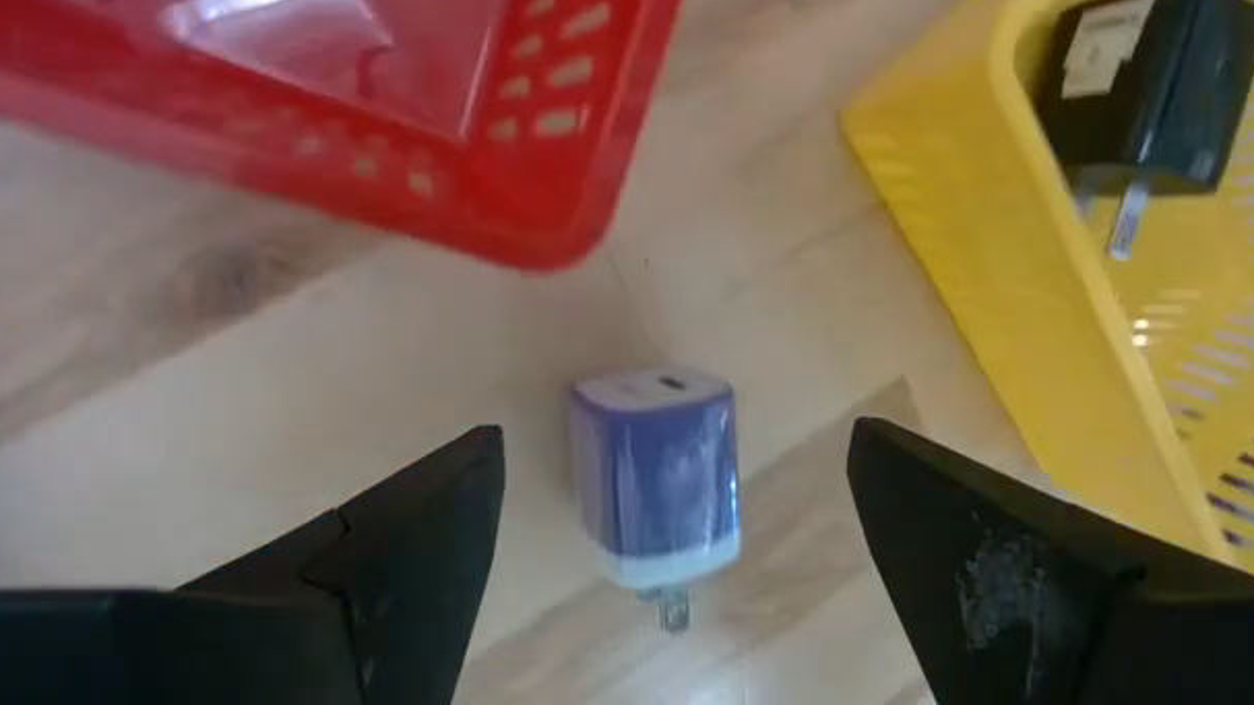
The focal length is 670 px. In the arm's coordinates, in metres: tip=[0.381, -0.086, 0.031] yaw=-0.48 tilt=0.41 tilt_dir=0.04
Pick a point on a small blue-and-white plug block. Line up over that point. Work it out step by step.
Small blue-and-white plug block: at (657, 474)
Going straight down, the gripper lands at: (649, 430)
Gap right in the picture ≈ 0.001 m
Gap up in the picture ≈ -0.008 m
Picture right, in the arm's axes = (cos(yaw), sin(yaw)) = (cos(-0.48), sin(-0.48)) = (0.887, -0.462)
Picture up, in the arm's axes = (-sin(yaw), cos(yaw)) = (0.462, 0.887)
Move = gap right × picture right + gap up × picture up = 0.001 × (0.887, -0.462) + (-0.008) × (0.462, 0.887) = (-0.003, -0.008) m
New position = tip + move = (0.381, -0.086) + (-0.003, -0.008) = (0.378, -0.094) m
Distance to move = √((-0.003)² + (-0.008)²) = 0.009 m
Lined up before the move (within 0.02 m)? 0.009 < 0.02, so yes
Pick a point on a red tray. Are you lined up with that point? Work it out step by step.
Red tray: at (372, 85)
Going straight down, the gripper lands at: (649, 430)
Gap right in the picture ≈ -0.045 m
Gap up in the picture ≈ 0.062 m
Picture right, in the arm's axes = (cos(yaw), sin(yaw)) = (cos(-0.48), sin(-0.48)) = (0.887, -0.462)
Picture up, in the arm's axes = (-sin(yaw), cos(yaw)) = (0.462, 0.887)
Move = gap right × picture right + gap up × picture up = -0.045 × (0.887, -0.462) + 0.062 × (0.462, 0.887) = (-0.011, 0.076) m
New position = tip + move = (0.381, -0.086) + (-0.011, 0.076) = (0.370, -0.010) m
Distance to move = √((-0.011)² + 0.076²) = 0.077 m
Lined up (within 0.02 m)? 0.077 ≥ 0.02, so no
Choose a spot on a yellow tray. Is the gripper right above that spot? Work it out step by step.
Yellow tray: at (1033, 271)
Going straight down, the gripper lands at: (649, 430)
Gap right in the picture ≈ 0.069 m
Gap up in the picture ≈ 0.029 m
Picture right, in the arm's axes = (cos(yaw), sin(yaw)) = (cos(-0.48), sin(-0.48)) = (0.887, -0.462)
Picture up, in the arm's axes = (-sin(yaw), cos(yaw)) = (0.462, 0.887)
Move = gap right × picture right + gap up × picture up = 0.069 × (0.887, -0.462) + 0.029 × (0.462, 0.887) = (0.075, -0.006) m
New position = tip + move = (0.381, -0.086) + (0.075, -0.006) = (0.456, -0.092) m
Distance to move = √(0.075² + (-0.006)²) = 0.075 m
Lined up (within 0.02 m)? 0.075 ≥ 0.02, so no
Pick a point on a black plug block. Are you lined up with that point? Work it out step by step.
Black plug block: at (1155, 85)
Going straight down, the gripper lands at: (649, 430)
Gap right in the picture ≈ 0.109 m
Gap up in the picture ≈ 0.067 m
Picture right, in the arm's axes = (cos(yaw), sin(yaw)) = (cos(-0.48), sin(-0.48)) = (0.887, -0.462)
Picture up, in the arm's axes = (-sin(yaw), cos(yaw)) = (0.462, 0.887)
Move = gap right × picture right + gap up × picture up = 0.109 × (0.887, -0.462) + 0.067 × (0.462, 0.887) = (0.128, 0.009) m
New position = tip + move = (0.381, -0.086) + (0.128, 0.009) = (0.509, -0.077) m
Distance to move = √(0.128² + 0.009²) = 0.128 m
Lined up (within 0.02 m)? 0.128 ≥ 0.02, so no
